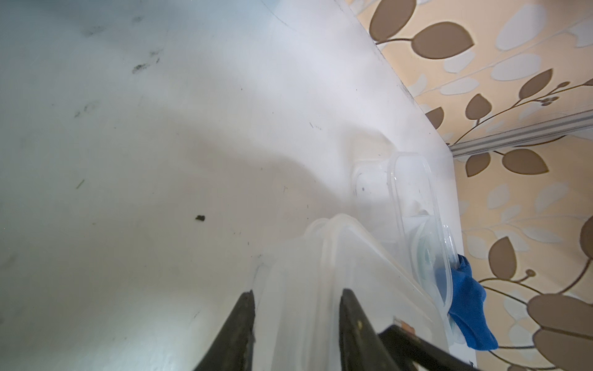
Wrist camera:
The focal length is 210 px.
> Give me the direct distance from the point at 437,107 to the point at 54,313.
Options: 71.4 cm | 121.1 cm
71.4 cm
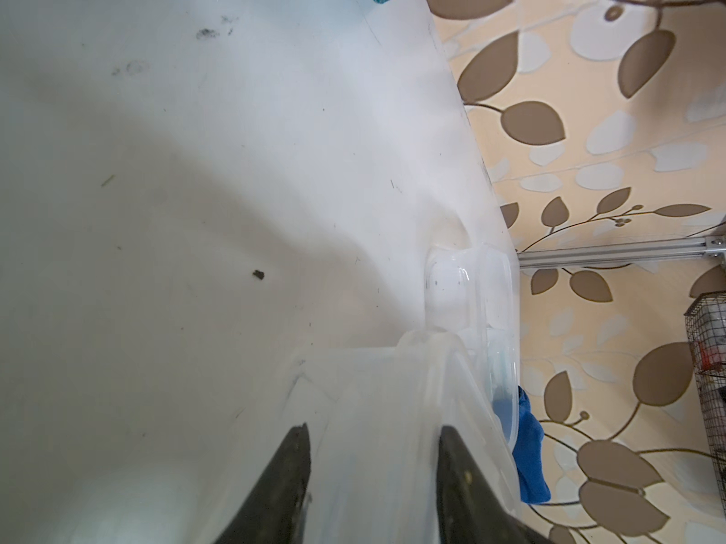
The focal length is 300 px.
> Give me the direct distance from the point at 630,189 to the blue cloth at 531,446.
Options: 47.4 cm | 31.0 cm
47.4 cm
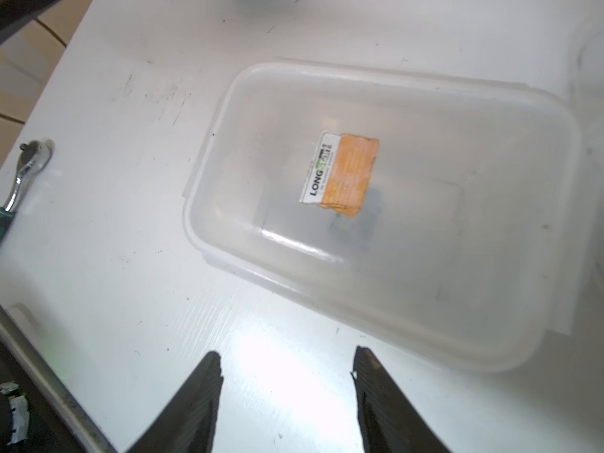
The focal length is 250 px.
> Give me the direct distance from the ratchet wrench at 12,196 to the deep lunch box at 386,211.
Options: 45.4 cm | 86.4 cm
45.4 cm
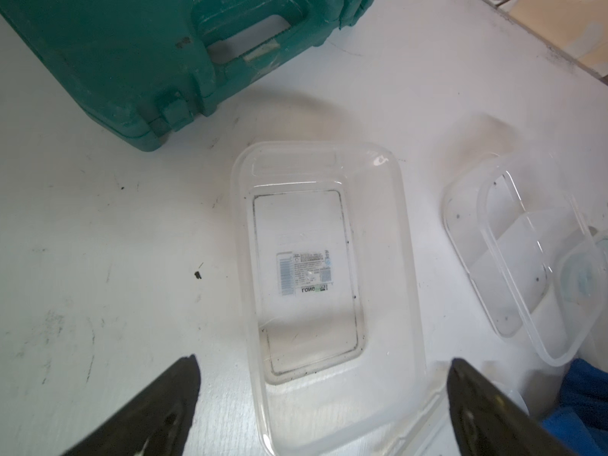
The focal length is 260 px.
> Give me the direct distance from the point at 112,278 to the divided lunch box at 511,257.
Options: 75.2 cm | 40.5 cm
40.5 cm
